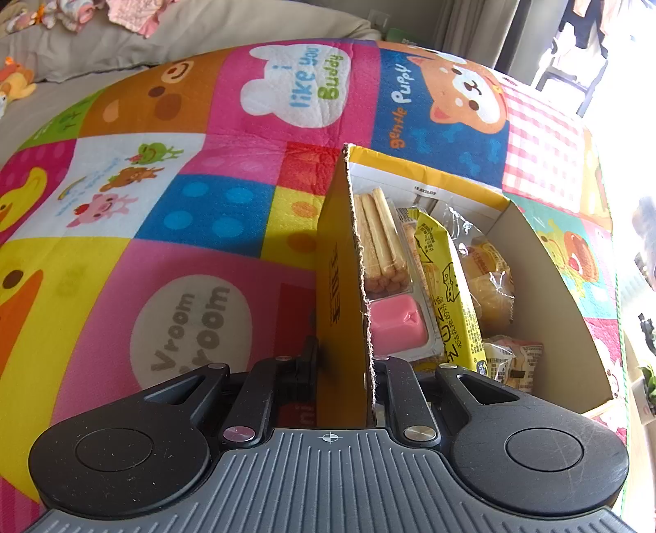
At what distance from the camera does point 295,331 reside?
0.179 m

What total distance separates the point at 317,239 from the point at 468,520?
20.3 cm

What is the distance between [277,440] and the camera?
0.189 feet

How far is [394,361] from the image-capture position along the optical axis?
9.6cm

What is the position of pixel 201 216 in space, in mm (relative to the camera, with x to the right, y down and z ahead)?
(-104, -43, 225)

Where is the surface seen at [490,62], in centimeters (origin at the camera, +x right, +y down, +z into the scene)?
(39.5, -52.7, 56.8)

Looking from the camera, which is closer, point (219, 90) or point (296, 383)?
point (296, 383)

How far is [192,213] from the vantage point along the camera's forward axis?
0.225 m

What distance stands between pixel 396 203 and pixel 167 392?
0.628ft

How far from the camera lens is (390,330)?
0.139 metres

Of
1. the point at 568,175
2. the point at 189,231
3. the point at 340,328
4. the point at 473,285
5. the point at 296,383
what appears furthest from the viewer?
the point at 568,175

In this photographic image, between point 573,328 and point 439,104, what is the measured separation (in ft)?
1.048

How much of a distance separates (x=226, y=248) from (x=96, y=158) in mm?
257

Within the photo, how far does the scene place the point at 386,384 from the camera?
0.085 m

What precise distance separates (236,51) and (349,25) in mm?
634

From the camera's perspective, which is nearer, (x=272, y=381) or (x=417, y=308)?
(x=272, y=381)

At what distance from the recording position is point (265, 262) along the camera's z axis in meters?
0.209

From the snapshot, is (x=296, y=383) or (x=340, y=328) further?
(x=340, y=328)

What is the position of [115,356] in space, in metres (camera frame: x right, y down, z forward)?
(-0.120, 0.047, 0.135)

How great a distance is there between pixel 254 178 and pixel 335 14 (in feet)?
2.678

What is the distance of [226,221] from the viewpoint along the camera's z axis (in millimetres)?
227

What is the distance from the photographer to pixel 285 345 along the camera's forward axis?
0.171m

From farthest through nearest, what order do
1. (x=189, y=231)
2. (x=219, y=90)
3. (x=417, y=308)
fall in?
(x=219, y=90) → (x=189, y=231) → (x=417, y=308)
